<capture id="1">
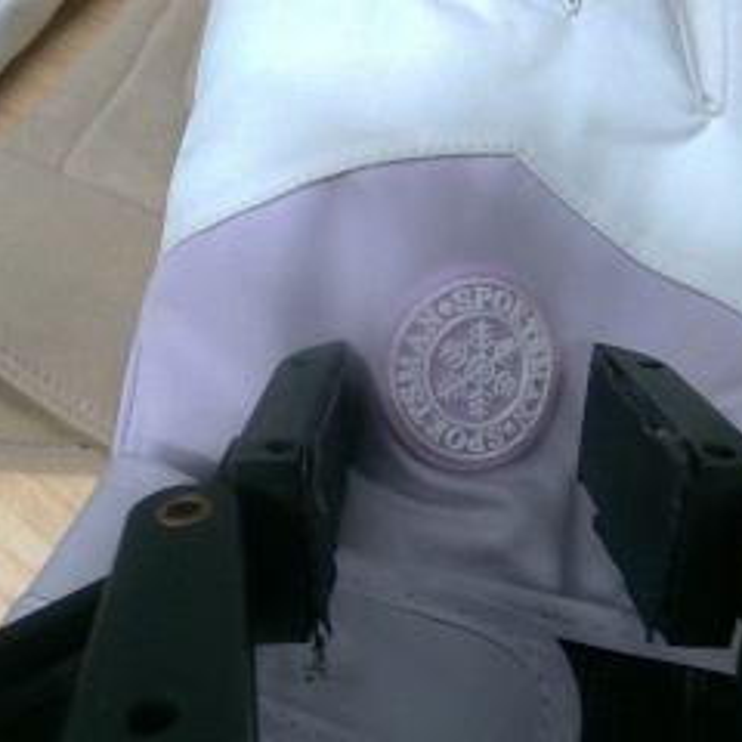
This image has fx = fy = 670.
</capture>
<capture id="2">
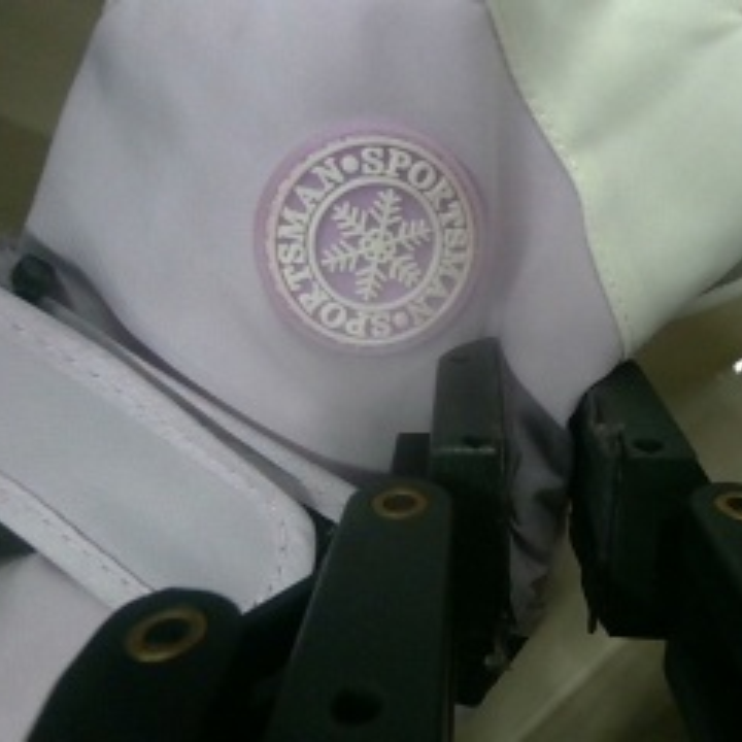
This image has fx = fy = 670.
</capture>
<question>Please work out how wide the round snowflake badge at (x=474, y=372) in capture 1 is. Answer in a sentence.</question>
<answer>That'd be about 0.9 in.</answer>
